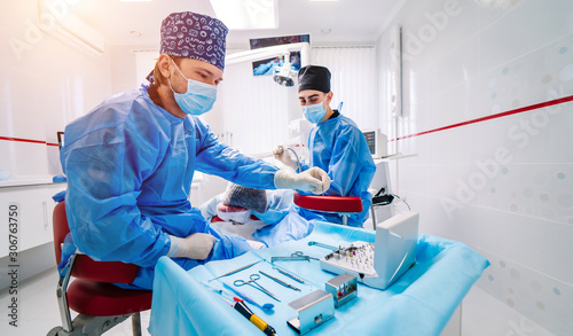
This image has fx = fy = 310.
Query: camera to the white latex glove at x=304, y=180 distance pls
Roughly is fine.
Result: 103 centimeters
Query: Depth to the blue surgical cap at x=194, y=37, please. Roughly is fine.
Result: 91 centimeters
Query: Which has the larger depth value, the blue face mask at x=195, y=96 or the surface at x=109, y=254?
Result: The blue face mask at x=195, y=96
Query: Does the surface at x=118, y=227 appear closer to the camera than the surface at x=519, y=255 in this picture? Answer yes or no.
Result: Yes
